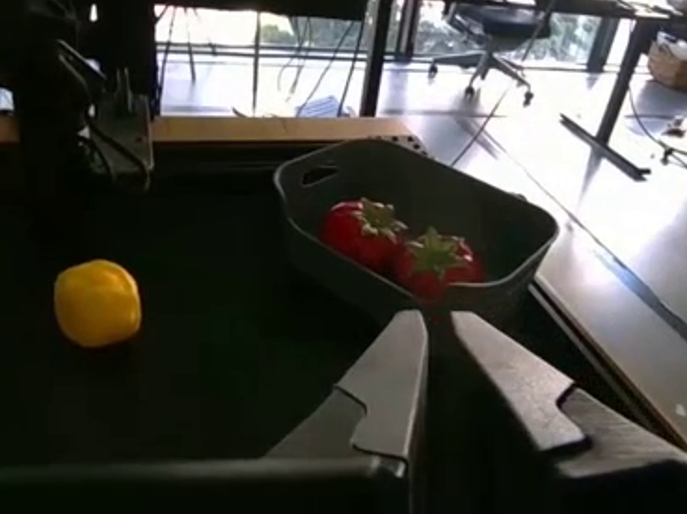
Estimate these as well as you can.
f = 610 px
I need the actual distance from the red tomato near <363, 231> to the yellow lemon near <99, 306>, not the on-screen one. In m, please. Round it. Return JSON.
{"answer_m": 0.18}
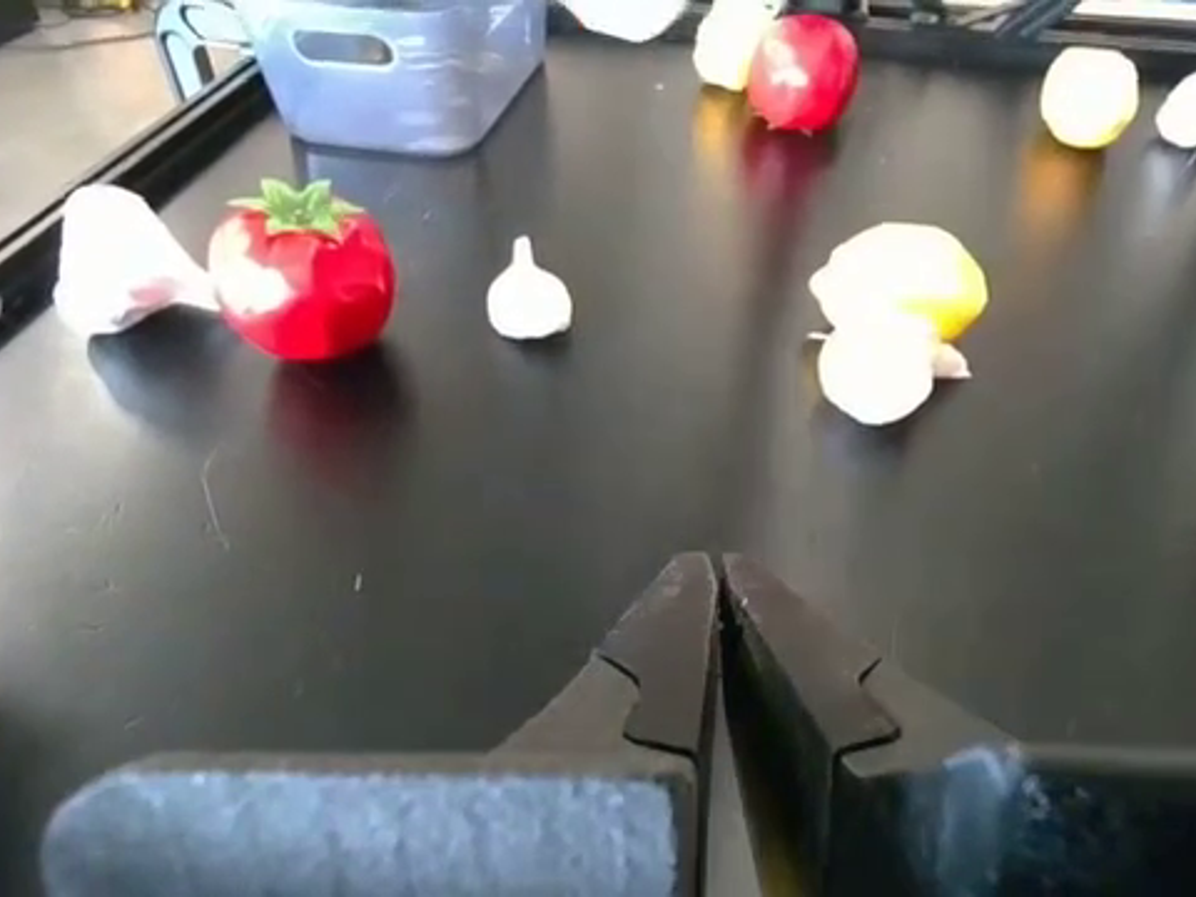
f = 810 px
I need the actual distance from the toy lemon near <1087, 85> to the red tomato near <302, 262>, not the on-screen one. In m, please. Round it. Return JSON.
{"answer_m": 0.44}
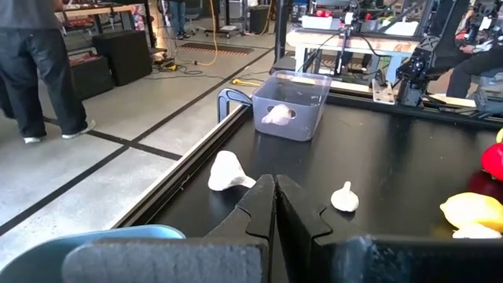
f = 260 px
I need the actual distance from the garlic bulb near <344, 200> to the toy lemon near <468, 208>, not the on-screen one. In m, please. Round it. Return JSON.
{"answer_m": 0.15}
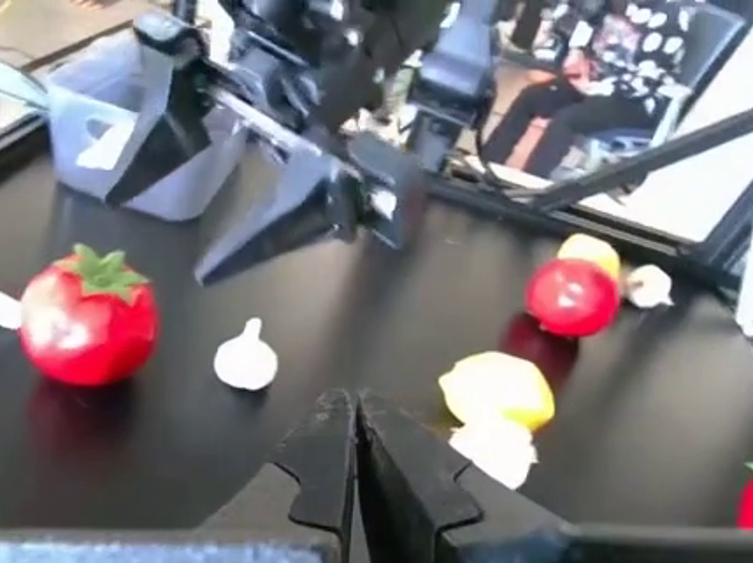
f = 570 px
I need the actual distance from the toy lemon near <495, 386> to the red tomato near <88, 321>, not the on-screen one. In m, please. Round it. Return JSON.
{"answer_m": 0.23}
